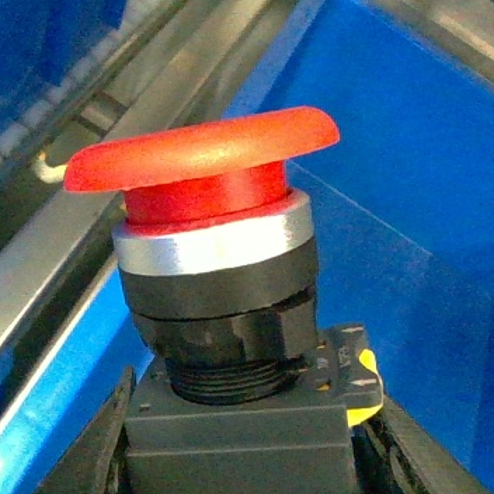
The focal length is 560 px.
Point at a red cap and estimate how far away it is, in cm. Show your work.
Position in the image: (205, 171)
Edges: (195, 126), (213, 219)
Size in the image = sqrt((213 - 195)^2 + (219 - 126)^2) = 95 px
Actual size: about 1.2 cm
Depth = focal length * actual size / size in the image = 560 * 1.2 / 95 = 7.1 cm
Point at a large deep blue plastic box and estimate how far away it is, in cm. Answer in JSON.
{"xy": [489, 251], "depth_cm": 53.6}
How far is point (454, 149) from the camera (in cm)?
47.1
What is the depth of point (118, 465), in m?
0.076
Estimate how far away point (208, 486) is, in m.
0.078
